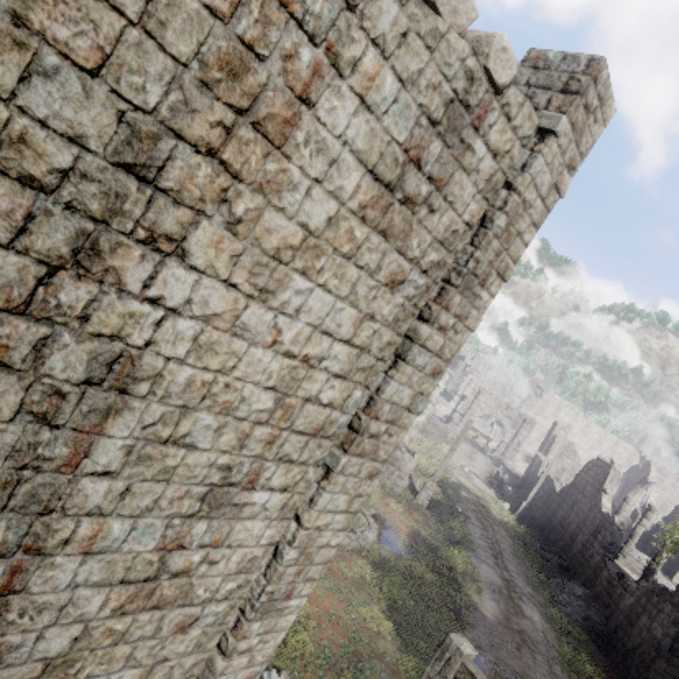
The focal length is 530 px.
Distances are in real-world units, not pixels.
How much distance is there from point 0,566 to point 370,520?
16163 mm

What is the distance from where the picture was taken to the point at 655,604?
21.3 m

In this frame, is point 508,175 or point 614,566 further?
point 614,566

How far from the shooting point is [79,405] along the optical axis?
5.03m

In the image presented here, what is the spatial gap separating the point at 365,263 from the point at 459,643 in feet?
14.9

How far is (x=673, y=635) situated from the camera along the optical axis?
744 inches

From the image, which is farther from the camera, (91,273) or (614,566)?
(614,566)

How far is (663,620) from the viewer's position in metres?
19.8

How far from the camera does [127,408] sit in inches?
212

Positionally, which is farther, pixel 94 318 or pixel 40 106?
pixel 94 318

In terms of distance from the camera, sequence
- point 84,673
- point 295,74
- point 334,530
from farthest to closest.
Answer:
point 334,530 > point 84,673 > point 295,74

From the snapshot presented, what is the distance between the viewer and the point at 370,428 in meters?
8.12

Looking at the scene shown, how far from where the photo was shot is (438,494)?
3073 centimetres

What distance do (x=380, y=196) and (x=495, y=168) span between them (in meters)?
2.26

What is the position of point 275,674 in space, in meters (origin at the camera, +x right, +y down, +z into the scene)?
(-1.23, 6.54, 10.59)

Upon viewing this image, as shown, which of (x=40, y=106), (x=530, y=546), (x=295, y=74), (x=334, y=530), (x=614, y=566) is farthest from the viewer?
(x=530, y=546)

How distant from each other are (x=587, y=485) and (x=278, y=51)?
119 feet

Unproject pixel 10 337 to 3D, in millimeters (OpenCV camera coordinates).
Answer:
(-2646, -25, 4346)

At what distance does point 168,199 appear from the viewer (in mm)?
4627

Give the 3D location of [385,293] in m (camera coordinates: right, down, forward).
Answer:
(0.65, -0.65, 7.24)

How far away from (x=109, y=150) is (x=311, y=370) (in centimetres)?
374

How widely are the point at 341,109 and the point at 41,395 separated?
12.9 ft

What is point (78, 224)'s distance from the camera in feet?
13.9
